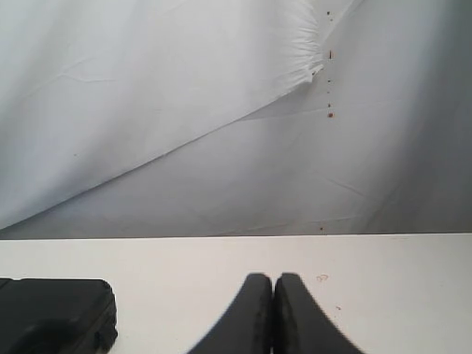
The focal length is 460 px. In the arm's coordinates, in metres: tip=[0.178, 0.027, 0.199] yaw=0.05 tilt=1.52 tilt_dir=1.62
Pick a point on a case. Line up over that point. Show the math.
Case: at (24, 337)
Going straight down, the gripper lands: below the picture
Offset right in the picture ≈ -0.217 m
Offset up in the picture ≈ 0.236 m
Picture right, in the arm's axes = (cos(yaw), sin(yaw)) = (cos(0.05), sin(0.05)) = (0.999, 0.050)
Picture up, in the arm's axes = (-sin(yaw), cos(yaw)) = (-0.050, 0.999)
Move = offset right · picture right + offset up · picture up = -0.217 · (0.999, 0.050) + 0.236 · (-0.050, 0.999) = (-0.229, 0.225) m
Goal = tip + move = (0.178, 0.027) + (-0.229, 0.225) = (-0.051, 0.252) m
Length of the move = √((-0.229)² + 0.225²) = 0.321 m
Lined up already (within 0.02 m)? 0.321 ≥ 0.02, so no
